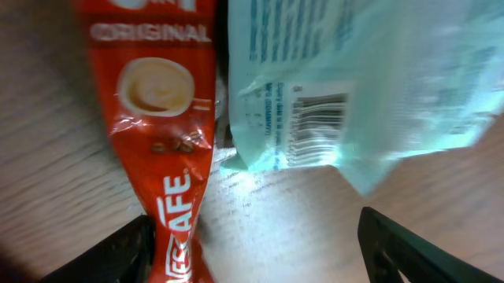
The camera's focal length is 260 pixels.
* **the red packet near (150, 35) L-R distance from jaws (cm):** left: 2
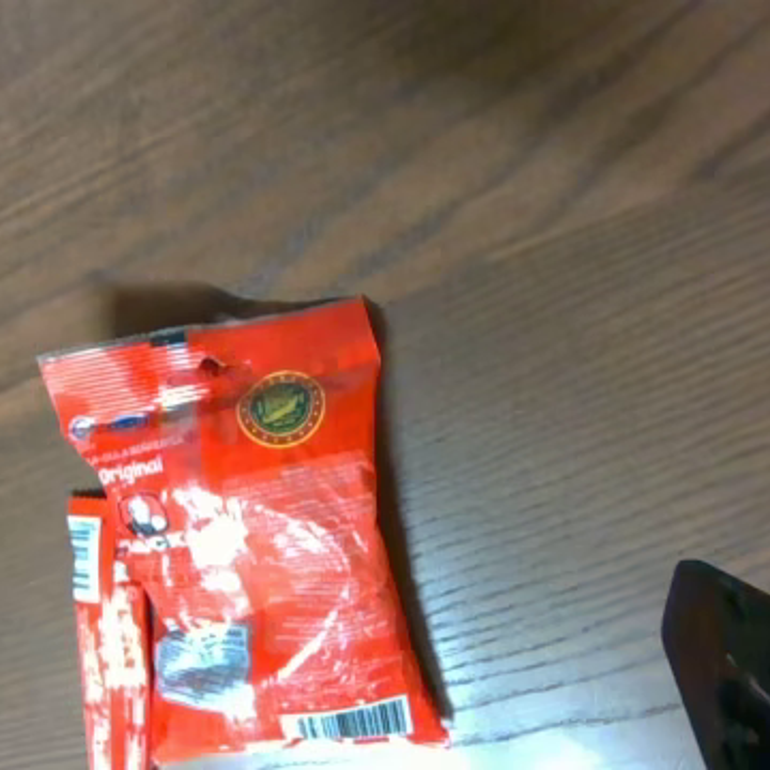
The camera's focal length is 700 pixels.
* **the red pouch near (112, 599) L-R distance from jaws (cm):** left: 7
